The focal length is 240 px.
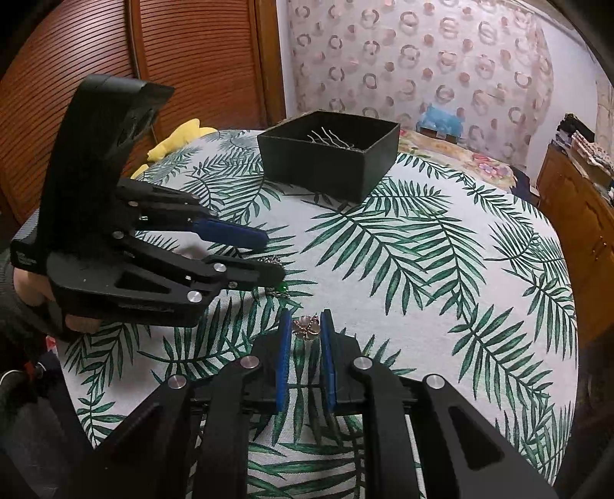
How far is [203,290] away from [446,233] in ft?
0.67

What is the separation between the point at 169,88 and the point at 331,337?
0.17 meters

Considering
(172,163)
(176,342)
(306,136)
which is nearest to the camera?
(176,342)

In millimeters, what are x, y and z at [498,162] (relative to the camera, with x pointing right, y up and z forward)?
(1105, 551, 930)

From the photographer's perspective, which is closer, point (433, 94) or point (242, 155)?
point (242, 155)

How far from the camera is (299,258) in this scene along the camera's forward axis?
0.615ft

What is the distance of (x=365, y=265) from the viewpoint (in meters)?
0.18

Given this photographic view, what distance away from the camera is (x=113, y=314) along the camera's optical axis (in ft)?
0.26

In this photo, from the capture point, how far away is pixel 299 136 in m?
0.29

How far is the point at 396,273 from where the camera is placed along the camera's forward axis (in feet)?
0.56

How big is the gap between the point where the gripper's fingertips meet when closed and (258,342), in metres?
0.04

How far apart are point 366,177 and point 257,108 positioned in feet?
4.33

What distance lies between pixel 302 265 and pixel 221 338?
82 mm

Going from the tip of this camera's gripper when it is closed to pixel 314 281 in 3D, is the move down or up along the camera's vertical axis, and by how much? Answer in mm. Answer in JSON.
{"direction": "up", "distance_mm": 20}

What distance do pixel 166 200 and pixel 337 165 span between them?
0.15 metres

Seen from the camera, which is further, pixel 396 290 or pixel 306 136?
pixel 306 136

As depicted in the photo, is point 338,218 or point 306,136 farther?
point 306,136

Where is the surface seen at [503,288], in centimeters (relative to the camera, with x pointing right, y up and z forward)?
(16.7, -2.5, 14.6)

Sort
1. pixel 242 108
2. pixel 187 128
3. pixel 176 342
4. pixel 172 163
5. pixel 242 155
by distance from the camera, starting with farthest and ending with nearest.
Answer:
pixel 242 108 → pixel 187 128 → pixel 172 163 → pixel 242 155 → pixel 176 342

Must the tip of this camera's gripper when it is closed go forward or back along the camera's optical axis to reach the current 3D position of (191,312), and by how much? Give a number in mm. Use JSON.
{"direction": "back", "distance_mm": 34}

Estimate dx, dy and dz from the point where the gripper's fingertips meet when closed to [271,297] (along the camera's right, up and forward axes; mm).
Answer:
(-25, 9, 36)

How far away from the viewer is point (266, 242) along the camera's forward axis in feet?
0.62

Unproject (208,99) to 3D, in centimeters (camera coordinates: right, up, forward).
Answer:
(-47.5, 77.8, 88.5)

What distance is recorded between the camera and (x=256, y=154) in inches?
13.26

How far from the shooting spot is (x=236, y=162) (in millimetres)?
322

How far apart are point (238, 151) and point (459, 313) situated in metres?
0.38

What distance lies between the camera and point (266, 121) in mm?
1301
